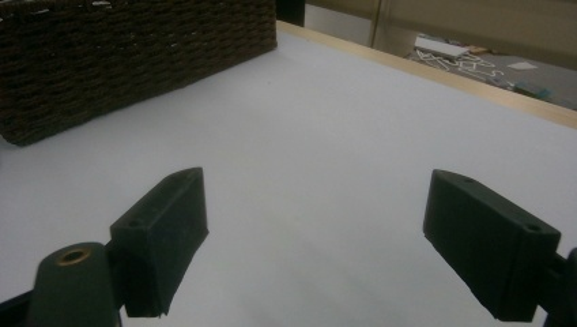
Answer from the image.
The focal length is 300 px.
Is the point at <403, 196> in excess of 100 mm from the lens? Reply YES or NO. YES
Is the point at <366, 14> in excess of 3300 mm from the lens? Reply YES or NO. NO
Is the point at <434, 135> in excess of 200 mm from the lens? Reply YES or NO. YES
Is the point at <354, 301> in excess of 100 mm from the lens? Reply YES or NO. YES
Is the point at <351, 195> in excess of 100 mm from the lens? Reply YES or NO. YES
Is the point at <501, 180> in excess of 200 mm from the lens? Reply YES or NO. YES
